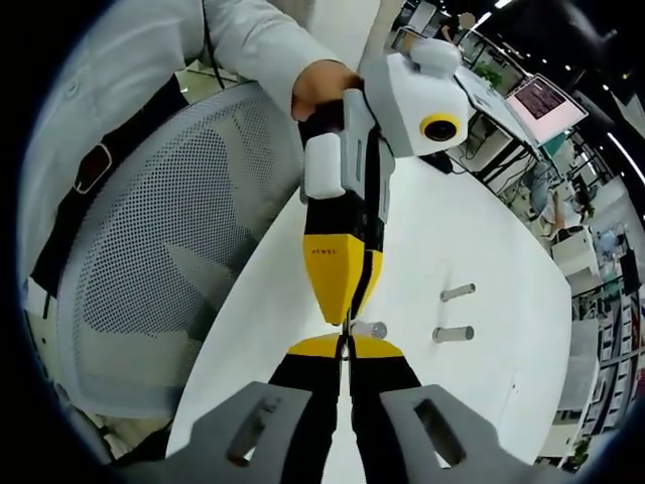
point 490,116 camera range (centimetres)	35
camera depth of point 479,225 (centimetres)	39
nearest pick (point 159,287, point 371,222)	point 371,222
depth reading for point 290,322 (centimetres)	23
